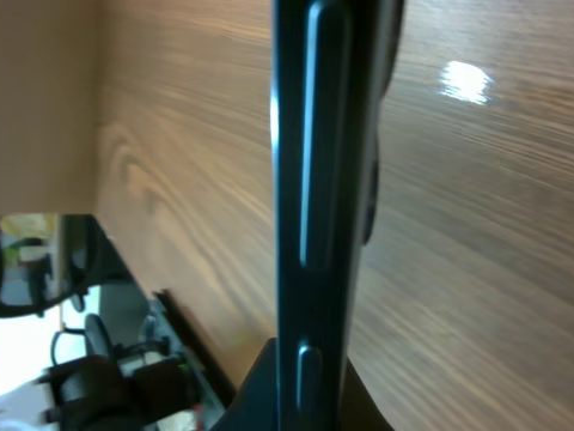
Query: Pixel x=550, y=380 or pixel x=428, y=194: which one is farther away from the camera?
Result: pixel x=428, y=194
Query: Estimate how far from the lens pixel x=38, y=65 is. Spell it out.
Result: seventy-one centimetres
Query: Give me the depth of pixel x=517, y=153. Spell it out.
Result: nineteen centimetres
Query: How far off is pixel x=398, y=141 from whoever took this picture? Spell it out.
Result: twenty-four centimetres
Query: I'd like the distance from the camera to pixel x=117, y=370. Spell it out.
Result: forty-two centimetres
